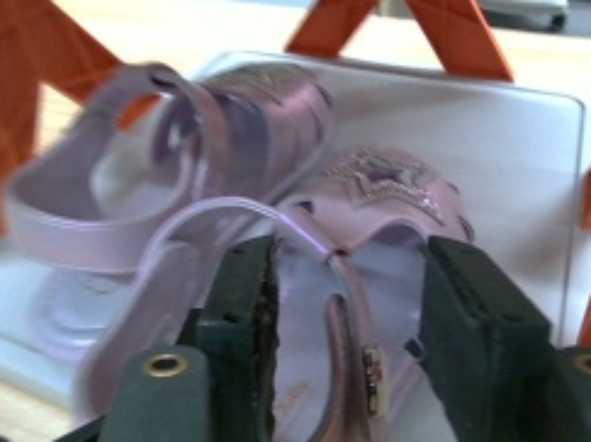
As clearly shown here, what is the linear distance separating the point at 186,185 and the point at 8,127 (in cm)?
10.7

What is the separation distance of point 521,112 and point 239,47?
18.9cm

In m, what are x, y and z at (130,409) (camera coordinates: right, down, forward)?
(-0.019, 0.022, 0.060)

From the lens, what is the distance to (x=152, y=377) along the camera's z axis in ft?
0.215

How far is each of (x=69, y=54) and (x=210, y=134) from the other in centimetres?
11.7

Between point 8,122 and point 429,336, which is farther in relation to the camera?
point 8,122

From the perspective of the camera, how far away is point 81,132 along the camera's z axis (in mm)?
189

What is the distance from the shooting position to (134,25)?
1.431 ft

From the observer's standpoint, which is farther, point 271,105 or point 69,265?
point 271,105

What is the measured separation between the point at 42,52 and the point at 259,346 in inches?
8.20

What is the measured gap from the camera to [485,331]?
7.2 cm

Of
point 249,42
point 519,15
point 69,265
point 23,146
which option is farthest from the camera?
point 519,15

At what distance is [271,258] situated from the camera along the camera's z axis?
97 millimetres

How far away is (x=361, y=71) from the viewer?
0.325 m

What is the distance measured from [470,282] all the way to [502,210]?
155mm

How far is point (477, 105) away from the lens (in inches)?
11.33

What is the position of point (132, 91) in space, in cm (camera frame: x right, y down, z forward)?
(-5.6, -4.5, 18.6)

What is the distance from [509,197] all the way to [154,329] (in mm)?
164

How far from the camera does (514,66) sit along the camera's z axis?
34.1 centimetres

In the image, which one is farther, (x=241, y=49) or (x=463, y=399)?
(x=241, y=49)

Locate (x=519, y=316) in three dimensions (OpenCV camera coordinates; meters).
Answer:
(0.031, 0.013, 0.072)

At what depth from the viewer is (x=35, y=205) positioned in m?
0.172

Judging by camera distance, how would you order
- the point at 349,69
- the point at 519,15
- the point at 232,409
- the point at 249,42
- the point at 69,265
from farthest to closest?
the point at 519,15, the point at 249,42, the point at 349,69, the point at 69,265, the point at 232,409
